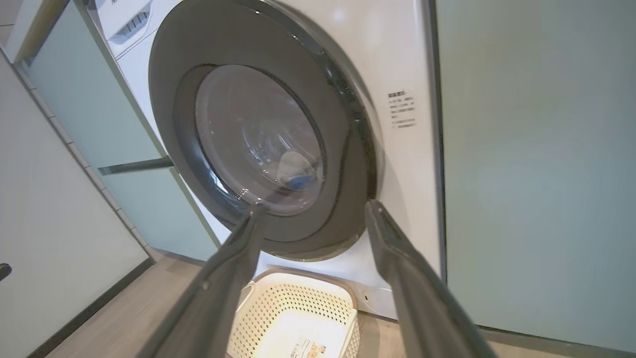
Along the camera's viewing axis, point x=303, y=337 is 0.583 meters out.
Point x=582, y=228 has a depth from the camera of 0.276 meters.
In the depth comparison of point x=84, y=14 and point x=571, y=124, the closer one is point x=571, y=124.
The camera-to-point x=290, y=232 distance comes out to 0.483 meters.
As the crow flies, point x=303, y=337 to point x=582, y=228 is 0.572 meters.
